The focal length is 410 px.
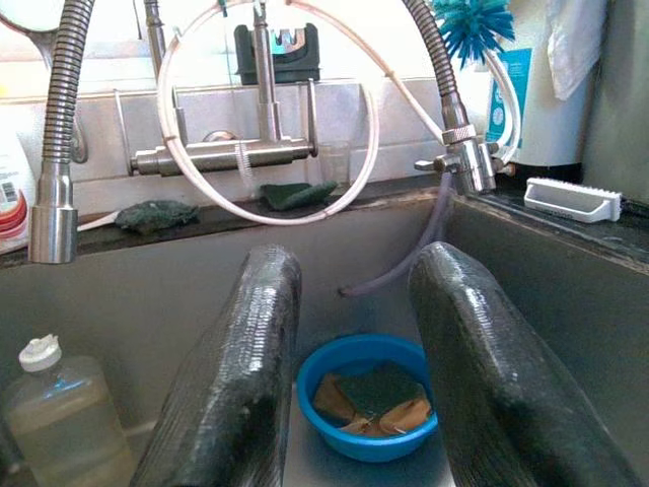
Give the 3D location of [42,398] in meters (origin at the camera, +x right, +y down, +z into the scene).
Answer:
(-0.234, 0.129, 0.326)

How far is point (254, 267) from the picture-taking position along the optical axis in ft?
0.277

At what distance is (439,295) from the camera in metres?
0.080

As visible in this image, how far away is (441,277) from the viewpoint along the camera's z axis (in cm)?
8.1

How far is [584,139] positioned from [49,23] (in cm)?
52.3

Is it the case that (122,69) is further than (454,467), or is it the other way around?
(122,69)

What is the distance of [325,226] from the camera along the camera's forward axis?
1.431 ft

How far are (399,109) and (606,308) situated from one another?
0.306 m

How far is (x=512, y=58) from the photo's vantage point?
42.0 centimetres

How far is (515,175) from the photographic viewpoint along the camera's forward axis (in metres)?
0.452

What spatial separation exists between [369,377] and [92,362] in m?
0.285

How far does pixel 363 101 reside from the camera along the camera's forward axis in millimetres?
468

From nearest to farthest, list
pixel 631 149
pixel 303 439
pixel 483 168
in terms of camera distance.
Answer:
pixel 483 168, pixel 631 149, pixel 303 439

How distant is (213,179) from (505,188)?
31.4 cm

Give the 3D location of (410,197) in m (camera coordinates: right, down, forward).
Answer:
(0.096, -0.051, 0.467)

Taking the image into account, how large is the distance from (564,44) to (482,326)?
403 millimetres

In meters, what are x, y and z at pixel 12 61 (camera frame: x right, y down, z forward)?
(-0.291, -0.166, 0.369)

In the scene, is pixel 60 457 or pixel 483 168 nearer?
pixel 483 168

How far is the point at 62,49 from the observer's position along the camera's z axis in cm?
23.2

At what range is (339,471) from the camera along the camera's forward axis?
37.8 cm

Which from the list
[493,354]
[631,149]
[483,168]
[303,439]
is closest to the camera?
[493,354]

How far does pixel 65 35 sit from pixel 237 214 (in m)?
0.190

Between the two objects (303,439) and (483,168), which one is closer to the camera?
(483,168)
